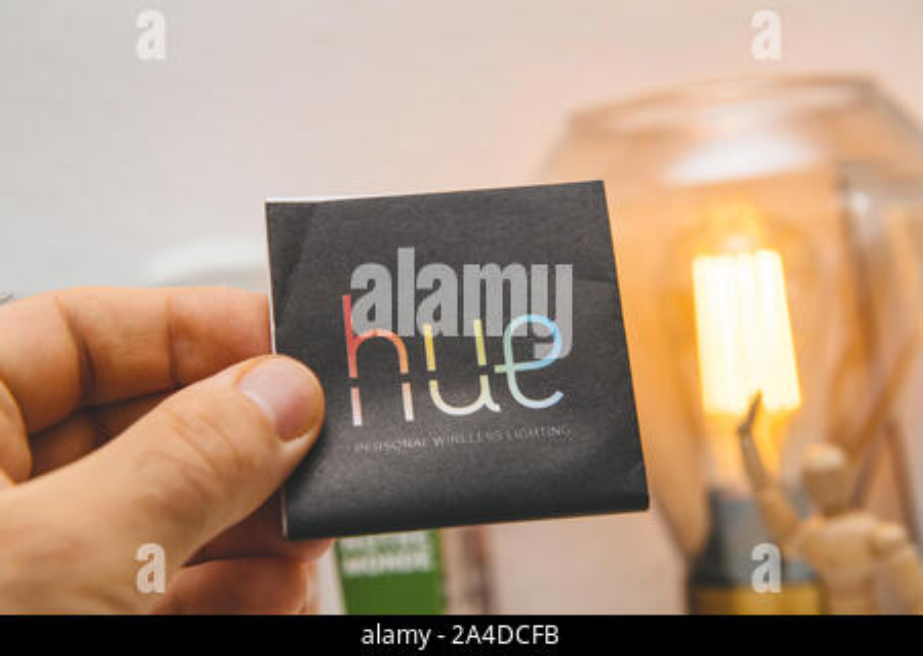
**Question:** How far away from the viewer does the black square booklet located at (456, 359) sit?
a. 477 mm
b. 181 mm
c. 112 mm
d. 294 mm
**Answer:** d

